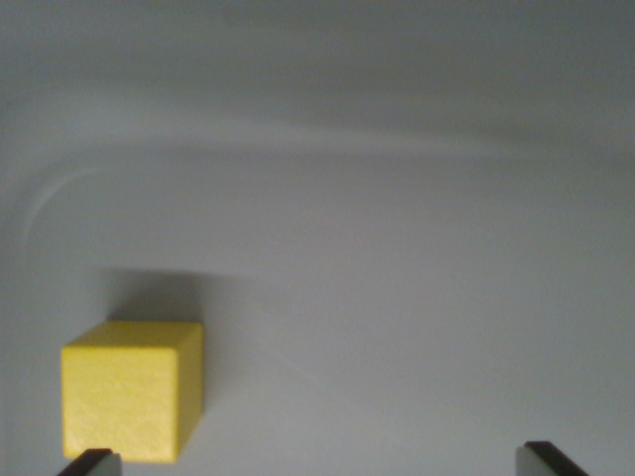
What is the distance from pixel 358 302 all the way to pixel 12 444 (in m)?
0.171

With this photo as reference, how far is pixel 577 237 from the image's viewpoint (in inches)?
10.48

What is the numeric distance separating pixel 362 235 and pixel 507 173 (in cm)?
6.8

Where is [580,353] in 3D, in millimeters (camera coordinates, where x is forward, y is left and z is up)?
(272, -115, -48)

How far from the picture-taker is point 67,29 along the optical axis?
0.843 feet

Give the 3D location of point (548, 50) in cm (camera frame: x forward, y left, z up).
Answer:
(25.7, -9.5, 8.2)

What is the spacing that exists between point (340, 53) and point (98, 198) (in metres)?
0.122

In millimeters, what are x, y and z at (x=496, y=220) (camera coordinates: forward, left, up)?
(266, -76, 11)

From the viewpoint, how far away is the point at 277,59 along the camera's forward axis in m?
0.258

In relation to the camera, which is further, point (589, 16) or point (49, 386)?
point (49, 386)

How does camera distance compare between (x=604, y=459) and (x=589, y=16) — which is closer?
(x=589, y=16)

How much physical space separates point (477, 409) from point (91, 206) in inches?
7.62

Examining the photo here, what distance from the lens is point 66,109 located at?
0.855 feet

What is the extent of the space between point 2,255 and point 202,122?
106 mm

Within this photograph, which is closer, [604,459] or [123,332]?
[123,332]

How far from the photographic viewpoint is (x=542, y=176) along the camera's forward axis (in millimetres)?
263

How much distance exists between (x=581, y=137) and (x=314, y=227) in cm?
12.1

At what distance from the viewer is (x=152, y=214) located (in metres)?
0.267

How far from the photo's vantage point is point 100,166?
0.867 feet

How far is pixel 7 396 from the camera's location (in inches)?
10.88

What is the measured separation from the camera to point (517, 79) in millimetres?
258
